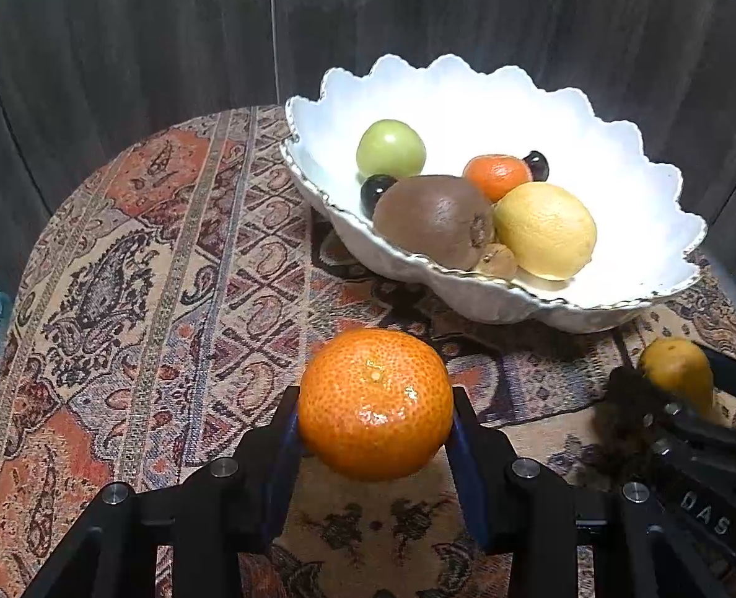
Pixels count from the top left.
Depth to the spot at [139, 65], please. In meters, please.
0.35 meters

From the camera's viewpoint, is the spot at [529, 451] closer in than the spot at [79, 310]? True or false?
true

How far away does the spot at [505, 557] sit from the point where this was shot? In meters, please.
0.13 meters

distance from the spot at [139, 65] to the spot at [79, 310]? In meters, please.
0.35 meters

